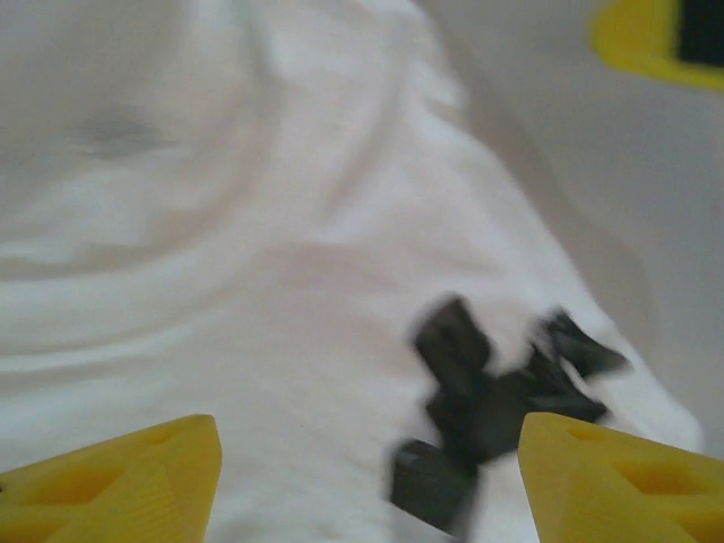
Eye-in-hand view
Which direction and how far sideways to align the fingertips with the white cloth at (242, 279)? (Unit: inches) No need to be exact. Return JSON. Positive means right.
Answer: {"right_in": -2}
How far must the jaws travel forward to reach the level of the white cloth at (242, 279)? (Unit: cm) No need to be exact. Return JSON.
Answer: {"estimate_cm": 8}
